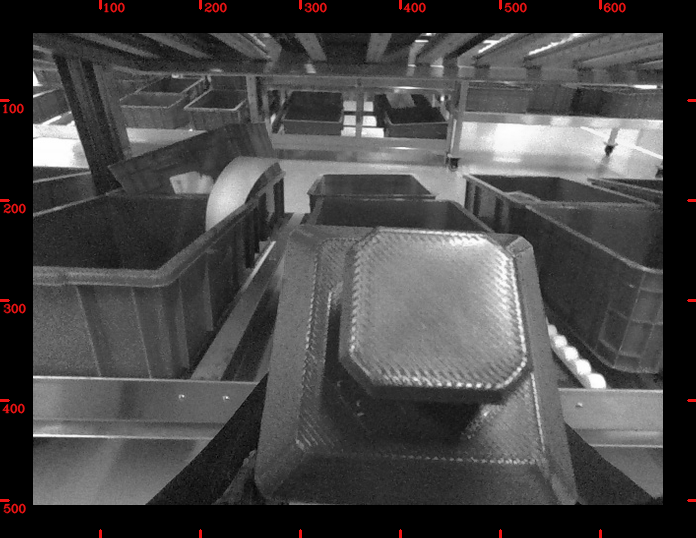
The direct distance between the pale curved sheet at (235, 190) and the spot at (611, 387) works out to 78 cm.
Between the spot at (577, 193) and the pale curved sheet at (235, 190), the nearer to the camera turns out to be the pale curved sheet at (235, 190).
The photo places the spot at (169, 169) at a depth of 92 cm.
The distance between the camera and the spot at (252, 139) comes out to 104 cm.
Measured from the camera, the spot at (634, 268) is 53 cm away.
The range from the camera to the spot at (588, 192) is 117 cm.
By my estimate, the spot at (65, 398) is 49 cm from the camera.
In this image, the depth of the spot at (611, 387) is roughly 60 cm.
